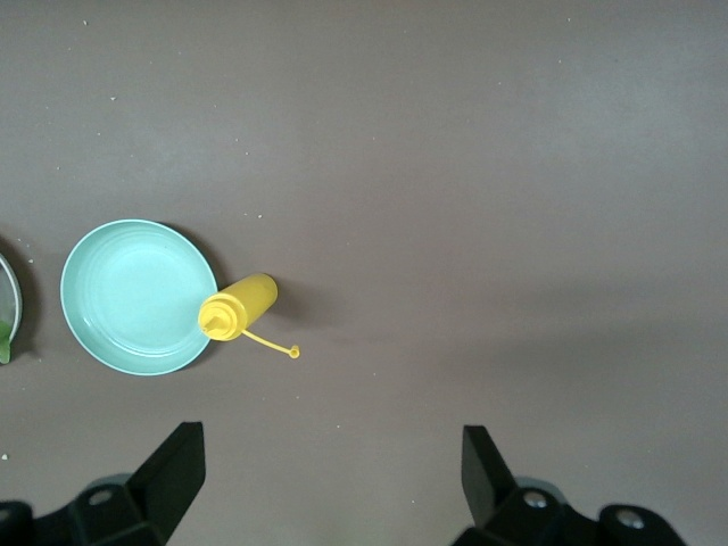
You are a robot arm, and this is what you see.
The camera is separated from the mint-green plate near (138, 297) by 56.1 centimeters.
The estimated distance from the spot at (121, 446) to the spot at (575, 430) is 61.7 centimeters.
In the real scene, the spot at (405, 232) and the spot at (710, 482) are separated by 53.4 centimeters, point to point.
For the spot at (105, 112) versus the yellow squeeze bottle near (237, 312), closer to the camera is the yellow squeeze bottle near (237, 312).
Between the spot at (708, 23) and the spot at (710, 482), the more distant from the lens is the spot at (710, 482).
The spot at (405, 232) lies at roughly 54.3 centimeters from the camera.
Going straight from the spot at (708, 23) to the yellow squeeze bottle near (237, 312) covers 60.7 centimeters.
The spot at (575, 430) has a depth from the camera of 58.1 centimeters.
